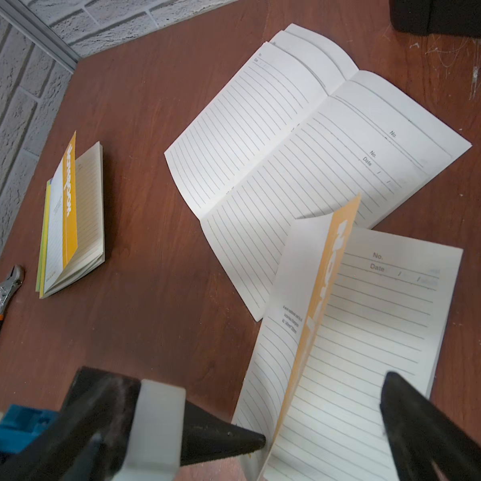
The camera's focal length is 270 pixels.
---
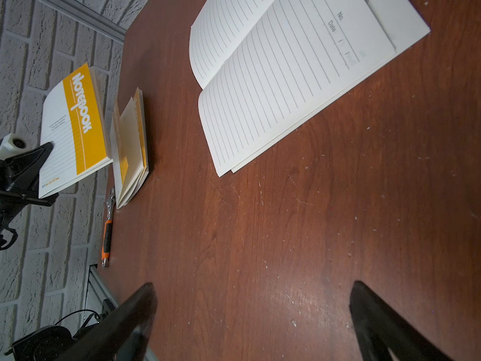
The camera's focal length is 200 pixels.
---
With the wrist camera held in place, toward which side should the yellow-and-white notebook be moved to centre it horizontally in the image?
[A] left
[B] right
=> B
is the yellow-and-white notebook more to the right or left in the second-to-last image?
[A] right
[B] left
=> A
